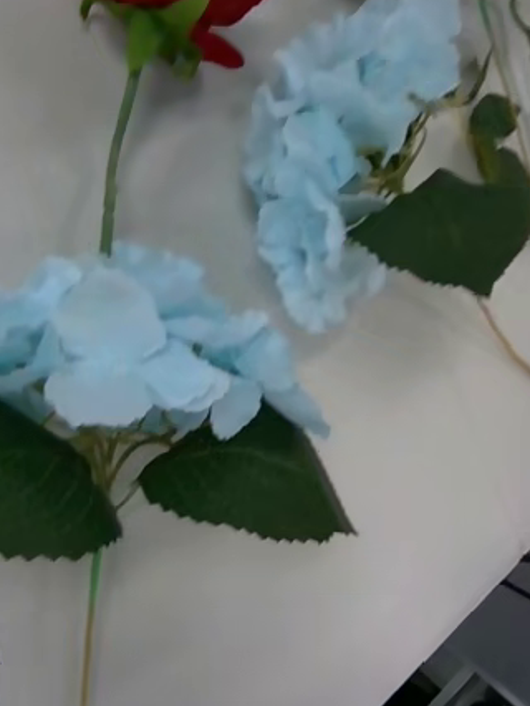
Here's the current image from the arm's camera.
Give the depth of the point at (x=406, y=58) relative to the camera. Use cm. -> roughly 30.2 centimeters
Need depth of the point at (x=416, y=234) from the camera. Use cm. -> roughly 28.3 centimeters
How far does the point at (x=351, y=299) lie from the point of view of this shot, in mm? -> roughly 384 millimeters
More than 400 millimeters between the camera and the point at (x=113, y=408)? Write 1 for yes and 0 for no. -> 0
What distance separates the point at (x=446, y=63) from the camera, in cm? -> roughly 29.7 centimeters
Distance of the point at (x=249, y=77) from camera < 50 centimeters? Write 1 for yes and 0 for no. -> 1
